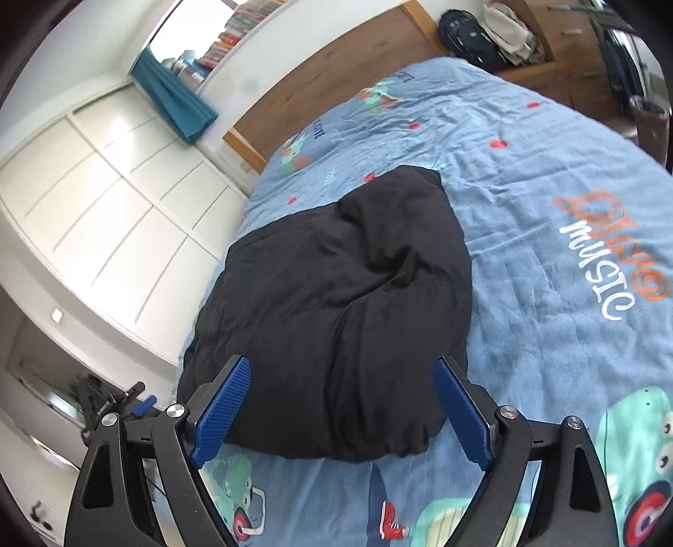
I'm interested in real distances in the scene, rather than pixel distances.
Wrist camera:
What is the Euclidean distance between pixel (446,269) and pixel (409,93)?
1039 mm.
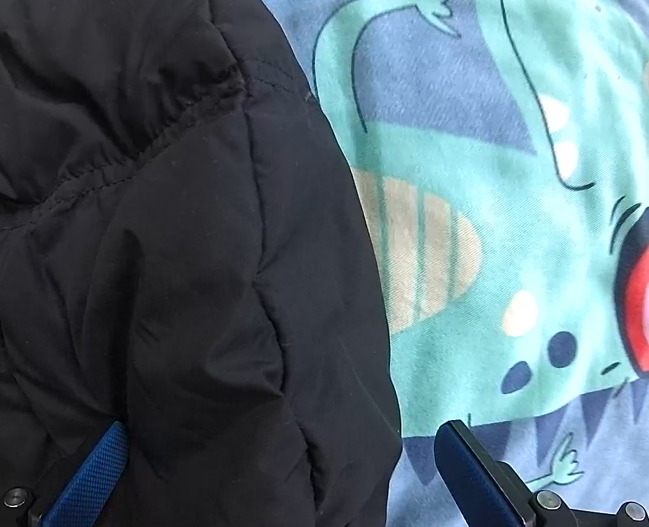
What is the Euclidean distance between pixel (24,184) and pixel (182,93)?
86 mm.
